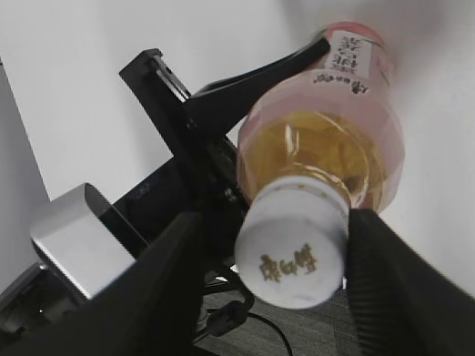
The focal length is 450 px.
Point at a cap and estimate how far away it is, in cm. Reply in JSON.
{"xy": [290, 246], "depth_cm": 11.1}
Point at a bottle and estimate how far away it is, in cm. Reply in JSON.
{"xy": [323, 152], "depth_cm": 14.2}
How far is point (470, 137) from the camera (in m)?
0.296
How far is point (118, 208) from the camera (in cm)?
21.9
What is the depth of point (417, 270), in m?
0.087
